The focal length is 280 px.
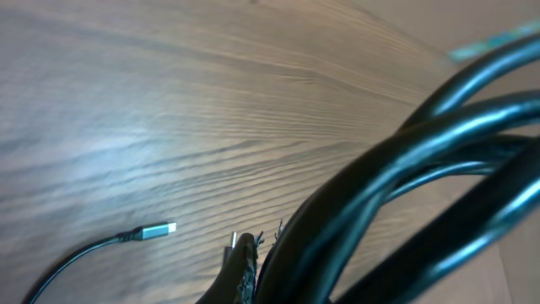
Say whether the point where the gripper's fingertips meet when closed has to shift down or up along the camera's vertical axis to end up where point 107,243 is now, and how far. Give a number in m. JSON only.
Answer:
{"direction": "down", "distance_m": 0.034}

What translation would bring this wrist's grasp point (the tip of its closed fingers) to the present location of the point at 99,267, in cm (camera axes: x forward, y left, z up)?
(10.1, 12.3, -4.9)

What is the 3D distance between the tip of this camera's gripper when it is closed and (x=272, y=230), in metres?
0.206

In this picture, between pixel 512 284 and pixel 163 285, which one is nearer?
pixel 163 285

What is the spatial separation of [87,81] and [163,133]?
0.069 m

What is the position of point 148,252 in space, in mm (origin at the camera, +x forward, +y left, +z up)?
(217, 98, -80)

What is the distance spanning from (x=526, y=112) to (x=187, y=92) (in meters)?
0.249

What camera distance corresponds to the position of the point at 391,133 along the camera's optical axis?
0.495m

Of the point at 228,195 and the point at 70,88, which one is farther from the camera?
the point at 228,195

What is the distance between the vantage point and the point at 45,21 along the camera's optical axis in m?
0.205

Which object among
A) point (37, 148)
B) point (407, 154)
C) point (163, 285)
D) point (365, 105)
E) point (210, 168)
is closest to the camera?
point (407, 154)

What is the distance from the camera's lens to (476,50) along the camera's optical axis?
76.8 cm

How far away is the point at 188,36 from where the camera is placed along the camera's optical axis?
0.277 metres

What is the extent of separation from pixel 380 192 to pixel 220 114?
23.9cm

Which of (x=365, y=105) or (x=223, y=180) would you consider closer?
(x=223, y=180)

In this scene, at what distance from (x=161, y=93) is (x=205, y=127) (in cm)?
5.1

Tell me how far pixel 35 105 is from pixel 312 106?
0.949 ft

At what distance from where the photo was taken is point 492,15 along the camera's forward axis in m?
0.601

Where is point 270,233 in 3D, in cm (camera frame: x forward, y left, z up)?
(29.3, 0.1, -8.6)

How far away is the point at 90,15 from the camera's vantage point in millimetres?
224

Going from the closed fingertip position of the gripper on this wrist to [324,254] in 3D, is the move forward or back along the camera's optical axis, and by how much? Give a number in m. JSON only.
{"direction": "back", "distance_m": 0.035}

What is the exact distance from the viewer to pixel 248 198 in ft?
0.933

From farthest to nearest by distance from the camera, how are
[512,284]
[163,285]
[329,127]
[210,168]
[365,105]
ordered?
1. [512,284]
2. [365,105]
3. [329,127]
4. [210,168]
5. [163,285]

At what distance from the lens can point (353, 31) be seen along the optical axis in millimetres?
482

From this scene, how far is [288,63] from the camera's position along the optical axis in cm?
36.0

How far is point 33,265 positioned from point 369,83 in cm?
48.9

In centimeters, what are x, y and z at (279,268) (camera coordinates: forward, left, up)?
(6.3, -0.2, -2.7)
